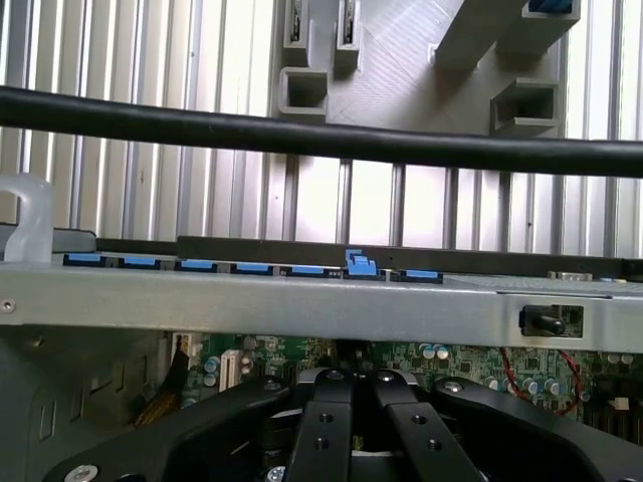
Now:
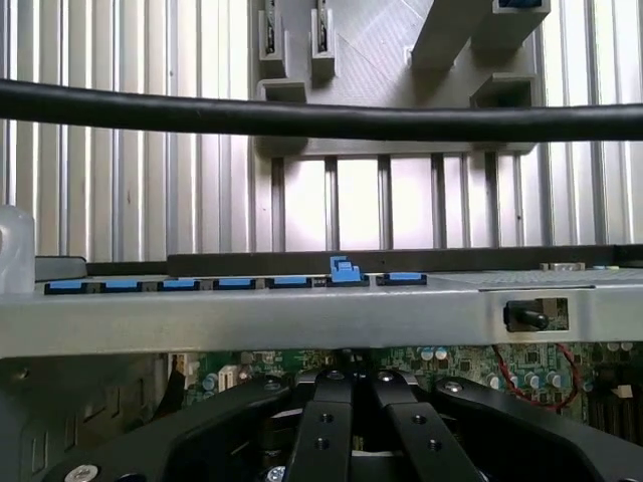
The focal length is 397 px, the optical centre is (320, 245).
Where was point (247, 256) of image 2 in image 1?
[258, 243]
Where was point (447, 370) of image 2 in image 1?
[447, 369]
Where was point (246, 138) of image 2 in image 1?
hidden
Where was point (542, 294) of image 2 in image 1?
[558, 301]
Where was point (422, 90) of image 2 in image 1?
[443, 88]
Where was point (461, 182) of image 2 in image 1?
[475, 184]
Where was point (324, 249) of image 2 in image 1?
[334, 241]
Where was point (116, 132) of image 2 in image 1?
hidden
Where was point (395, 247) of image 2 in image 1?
[405, 244]
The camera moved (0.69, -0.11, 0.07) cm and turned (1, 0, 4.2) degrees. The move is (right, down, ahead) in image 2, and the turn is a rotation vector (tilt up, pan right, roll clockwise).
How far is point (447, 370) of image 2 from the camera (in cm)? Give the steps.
Same point in image 1: (447, 369)
Lens distortion: small
With the camera's turn undone = (447, 369) rotated by (-1, 0, -4.2) degrees = (457, 367)
Disparity in x = 457 - 447 = 10 px
Pixels from centre = 457 - 320 = 137 px
Depth = (focal length × move right - pixels from centre × move ahead) / disparity = (397 × 0.69 - 137 × 0.07) / 10 = (273.93 - 9.59) / 10 = 264.34 / 10 = 26.4 cm
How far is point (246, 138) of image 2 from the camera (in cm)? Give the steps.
Same point in image 1: hidden, so can't triangulate
Depth ≈ 29.3 cm
